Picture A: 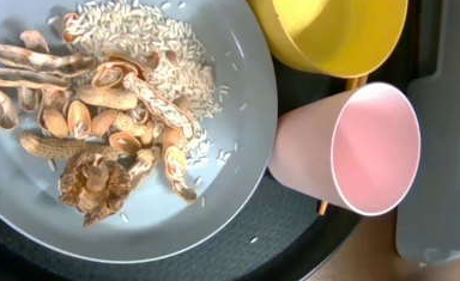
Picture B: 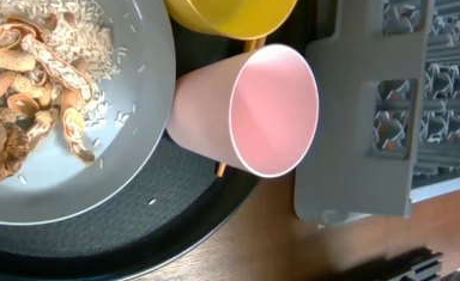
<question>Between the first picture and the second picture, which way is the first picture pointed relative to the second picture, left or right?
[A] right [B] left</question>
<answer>[B] left</answer>
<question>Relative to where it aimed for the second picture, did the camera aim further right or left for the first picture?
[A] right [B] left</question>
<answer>[B] left</answer>
